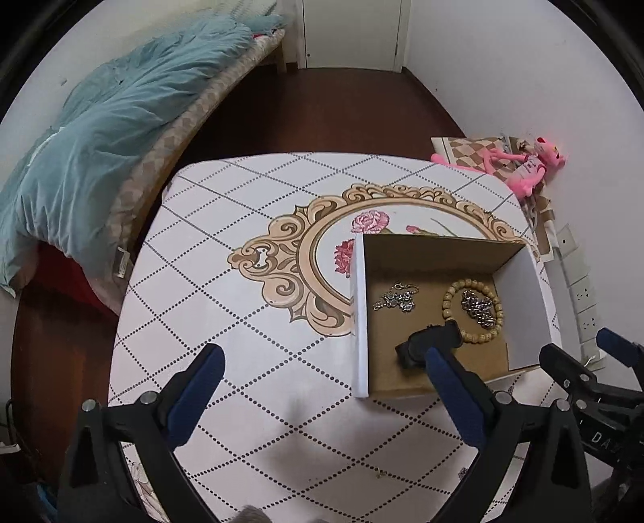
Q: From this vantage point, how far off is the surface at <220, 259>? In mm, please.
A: Close to 260 mm.
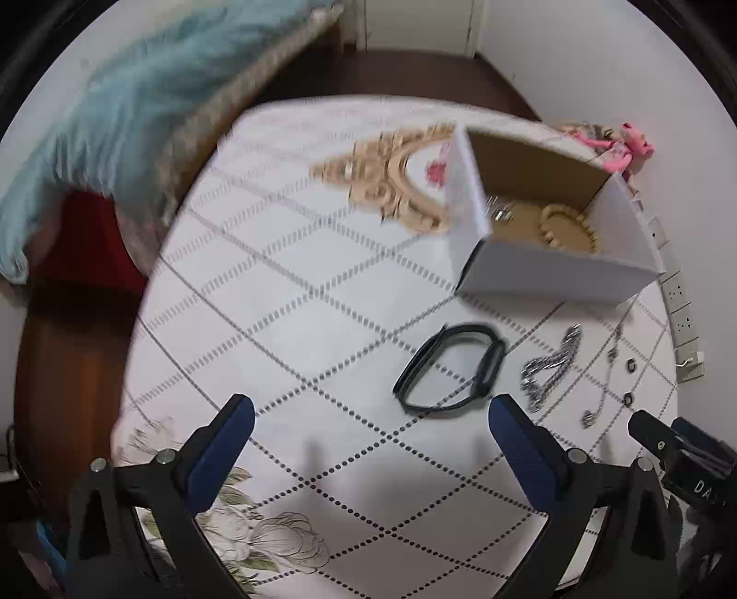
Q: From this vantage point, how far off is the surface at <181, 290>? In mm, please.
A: Close to 210 mm.
